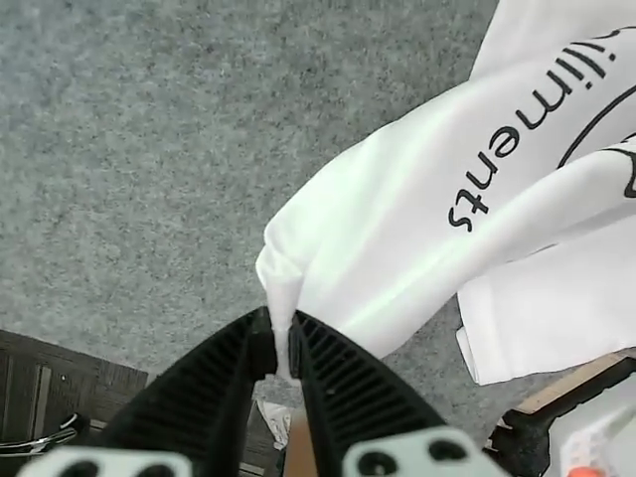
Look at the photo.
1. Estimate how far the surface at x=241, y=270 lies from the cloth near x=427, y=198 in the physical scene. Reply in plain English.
roughly 9.9 centimeters
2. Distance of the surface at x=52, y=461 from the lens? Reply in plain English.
7.1 centimeters from the camera.
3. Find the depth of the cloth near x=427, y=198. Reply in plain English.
It's roughly 18.0 centimeters from the lens.
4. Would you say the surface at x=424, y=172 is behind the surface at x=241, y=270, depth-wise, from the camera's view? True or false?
False
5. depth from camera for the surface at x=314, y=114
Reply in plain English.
The depth is 20.1 centimeters.
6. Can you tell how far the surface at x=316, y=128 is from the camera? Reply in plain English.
20.4 centimeters from the camera.
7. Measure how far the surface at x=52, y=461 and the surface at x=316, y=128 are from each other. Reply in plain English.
It's about 16.3 centimeters.
